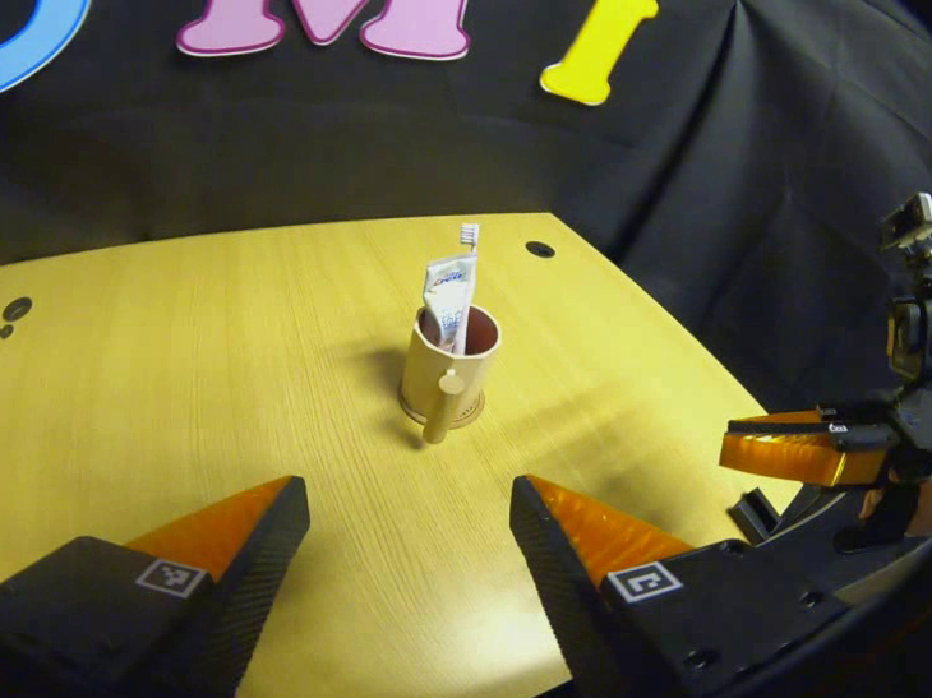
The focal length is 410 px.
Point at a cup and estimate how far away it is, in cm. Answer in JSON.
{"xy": [442, 406], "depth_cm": 30.5}
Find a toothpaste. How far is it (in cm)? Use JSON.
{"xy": [447, 291], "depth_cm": 32.1}
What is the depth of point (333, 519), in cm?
29.8
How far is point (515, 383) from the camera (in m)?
0.447
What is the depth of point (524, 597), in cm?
25.3
